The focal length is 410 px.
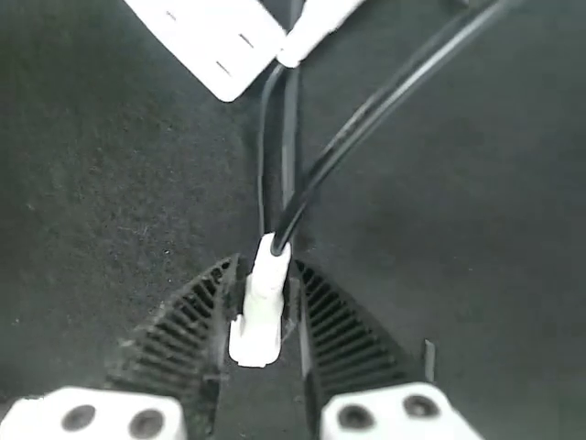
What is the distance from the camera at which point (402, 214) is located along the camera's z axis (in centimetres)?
19.1

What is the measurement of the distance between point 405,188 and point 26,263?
19.1 cm

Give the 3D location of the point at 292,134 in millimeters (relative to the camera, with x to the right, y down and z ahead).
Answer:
(2, -33, 175)

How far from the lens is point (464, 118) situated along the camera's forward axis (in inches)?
6.66

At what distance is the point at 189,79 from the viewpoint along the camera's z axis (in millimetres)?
166

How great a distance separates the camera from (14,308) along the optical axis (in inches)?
8.93

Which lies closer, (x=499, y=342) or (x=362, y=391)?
(x=362, y=391)

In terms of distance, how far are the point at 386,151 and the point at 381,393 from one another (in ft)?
0.387

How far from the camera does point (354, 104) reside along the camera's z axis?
168 mm

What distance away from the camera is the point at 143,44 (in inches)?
6.31

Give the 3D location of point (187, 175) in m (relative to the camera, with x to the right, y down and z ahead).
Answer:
(-0.045, -0.017, 0.186)

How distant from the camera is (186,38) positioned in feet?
0.468

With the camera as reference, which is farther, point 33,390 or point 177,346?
point 33,390

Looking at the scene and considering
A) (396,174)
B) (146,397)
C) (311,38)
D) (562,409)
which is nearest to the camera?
(146,397)

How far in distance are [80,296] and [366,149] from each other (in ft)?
0.545

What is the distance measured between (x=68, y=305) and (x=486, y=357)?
23.0 centimetres

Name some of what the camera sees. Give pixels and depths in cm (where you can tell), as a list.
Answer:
- small white plug (257,322)
- white outlet socket (209,38): 14.2 cm

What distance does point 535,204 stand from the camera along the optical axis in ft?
0.611
